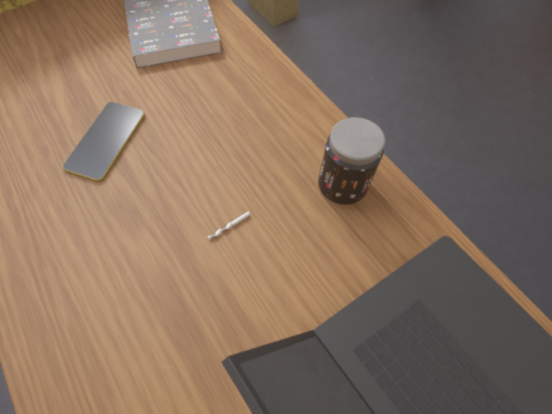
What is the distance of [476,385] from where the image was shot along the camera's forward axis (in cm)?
48.4

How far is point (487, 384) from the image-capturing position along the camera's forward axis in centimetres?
48.5

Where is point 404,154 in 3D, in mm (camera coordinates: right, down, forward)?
(543, -225, 1768)

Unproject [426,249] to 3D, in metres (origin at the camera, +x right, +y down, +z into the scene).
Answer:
(0.204, 0.058, 0.568)

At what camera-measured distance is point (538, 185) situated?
1.711 m

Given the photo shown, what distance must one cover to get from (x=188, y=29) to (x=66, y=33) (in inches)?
10.05

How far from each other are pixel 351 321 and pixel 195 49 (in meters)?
0.551

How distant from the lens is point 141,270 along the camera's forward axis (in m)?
0.549

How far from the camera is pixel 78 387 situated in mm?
473

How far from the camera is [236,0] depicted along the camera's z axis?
226.3 centimetres

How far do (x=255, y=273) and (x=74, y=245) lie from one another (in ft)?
0.862

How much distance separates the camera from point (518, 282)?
150.1 cm

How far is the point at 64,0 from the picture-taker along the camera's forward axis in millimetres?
836

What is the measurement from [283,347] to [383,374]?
6.12 inches

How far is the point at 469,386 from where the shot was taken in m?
0.483

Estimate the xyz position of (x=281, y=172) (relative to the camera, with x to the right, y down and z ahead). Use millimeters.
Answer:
(7, -53, 636)

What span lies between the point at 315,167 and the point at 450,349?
0.311 m

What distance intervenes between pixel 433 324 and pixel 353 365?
4.48 inches
